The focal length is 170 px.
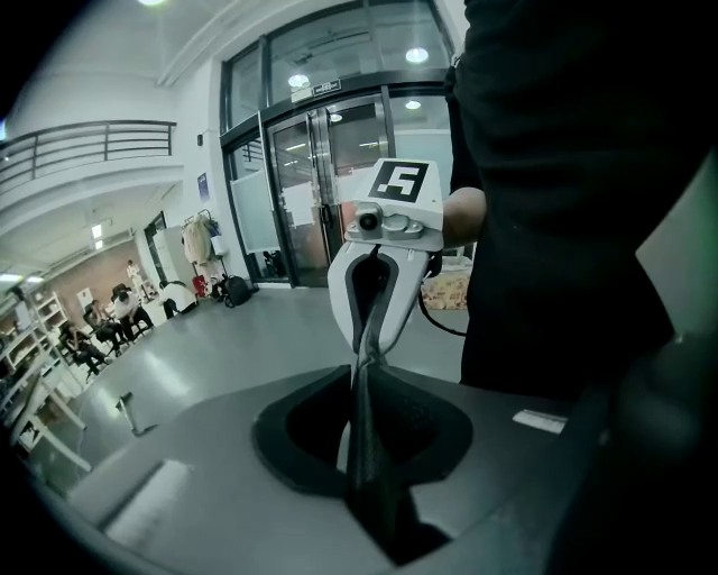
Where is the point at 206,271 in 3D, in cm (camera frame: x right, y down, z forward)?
(-253.9, -21.7, 227.4)

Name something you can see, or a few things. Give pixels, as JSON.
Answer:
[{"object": "sheet", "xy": [364, 404]}]

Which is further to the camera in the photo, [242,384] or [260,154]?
[260,154]

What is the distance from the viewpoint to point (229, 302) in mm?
2250

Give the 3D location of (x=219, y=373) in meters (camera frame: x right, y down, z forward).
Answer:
(-1.273, 0.813, 1.183)

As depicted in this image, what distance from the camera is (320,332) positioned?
163.5 cm

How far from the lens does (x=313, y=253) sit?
231.9cm

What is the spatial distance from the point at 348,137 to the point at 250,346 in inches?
98.17

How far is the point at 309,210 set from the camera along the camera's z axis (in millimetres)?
2057

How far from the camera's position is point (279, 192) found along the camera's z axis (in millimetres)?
2028

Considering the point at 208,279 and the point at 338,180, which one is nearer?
the point at 338,180

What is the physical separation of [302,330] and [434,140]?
2489 mm

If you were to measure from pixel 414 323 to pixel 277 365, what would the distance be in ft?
4.265

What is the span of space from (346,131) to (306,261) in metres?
1.746

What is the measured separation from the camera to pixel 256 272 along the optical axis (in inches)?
110.67

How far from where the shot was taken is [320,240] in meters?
2.214

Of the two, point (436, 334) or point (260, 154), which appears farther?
point (260, 154)

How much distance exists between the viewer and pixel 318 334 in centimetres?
162.1
